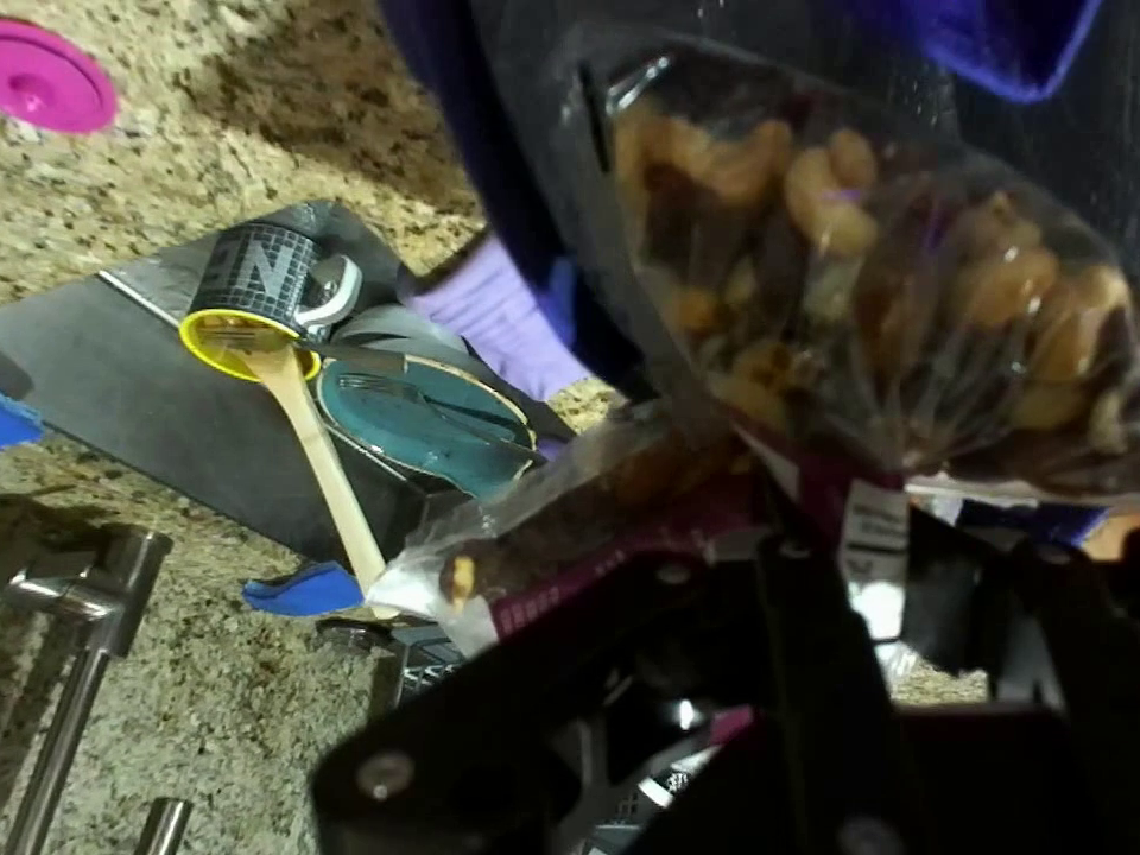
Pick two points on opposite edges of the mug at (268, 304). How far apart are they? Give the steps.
True size ~ 9.3 cm
Opposite edges: (202, 276), (323, 328)
Size in the image = sqrt((323 - 202)**2 + (328 - 276)**2) = 132 px
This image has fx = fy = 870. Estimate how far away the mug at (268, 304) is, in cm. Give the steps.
Depth = focal length * true size / size in the image = 870 * 9.3 / 132 = 61.3 cm
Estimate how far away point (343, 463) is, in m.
0.828
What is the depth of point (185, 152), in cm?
37.5
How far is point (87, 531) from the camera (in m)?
0.762
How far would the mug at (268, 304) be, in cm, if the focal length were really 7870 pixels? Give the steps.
Depth = focal length * true size / size in the image = 7870 * 9.3 / 132 = 554.5 cm
